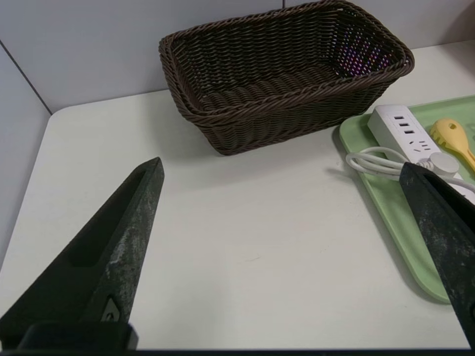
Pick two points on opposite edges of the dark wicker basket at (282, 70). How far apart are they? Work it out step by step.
Real size ≈ 29.4 cm
Edge pixels: (174, 101), (400, 41)
Size in the image = √((400 - 174)² + (101 - 41)²) = 234 px
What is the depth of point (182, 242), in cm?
35.6
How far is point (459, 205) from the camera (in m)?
0.09
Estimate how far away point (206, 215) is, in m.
0.38
